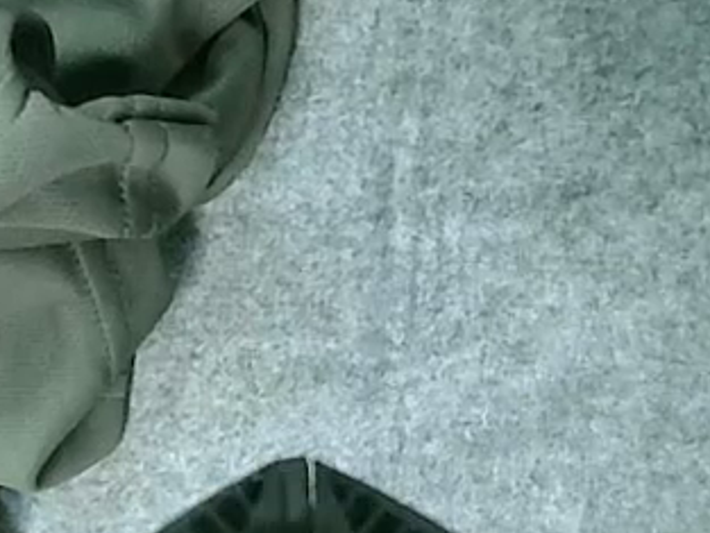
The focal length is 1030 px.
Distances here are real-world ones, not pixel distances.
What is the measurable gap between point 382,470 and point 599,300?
0.183 ft

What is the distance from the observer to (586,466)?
204 millimetres

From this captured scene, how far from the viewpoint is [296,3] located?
20.0 centimetres

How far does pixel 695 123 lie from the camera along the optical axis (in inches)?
7.67

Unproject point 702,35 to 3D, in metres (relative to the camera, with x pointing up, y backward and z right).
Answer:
(0.042, -0.191, 0.064)

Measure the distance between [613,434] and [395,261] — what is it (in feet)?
0.180

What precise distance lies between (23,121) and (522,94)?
9.2cm

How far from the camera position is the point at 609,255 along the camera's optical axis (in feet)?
0.654

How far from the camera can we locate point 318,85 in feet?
0.656

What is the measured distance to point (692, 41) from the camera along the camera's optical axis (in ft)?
0.628

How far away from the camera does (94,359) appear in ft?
0.633

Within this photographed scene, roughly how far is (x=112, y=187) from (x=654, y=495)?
121 mm

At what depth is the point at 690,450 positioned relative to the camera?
0.203 meters

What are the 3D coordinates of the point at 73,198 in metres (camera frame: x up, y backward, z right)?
(0.011, -0.169, -0.046)

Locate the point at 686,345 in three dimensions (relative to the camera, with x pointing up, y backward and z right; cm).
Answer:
(-1.5, -20.0, 6.4)

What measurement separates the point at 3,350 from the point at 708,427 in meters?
0.136

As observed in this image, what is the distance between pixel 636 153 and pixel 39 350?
11.8 centimetres

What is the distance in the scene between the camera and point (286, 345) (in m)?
0.207
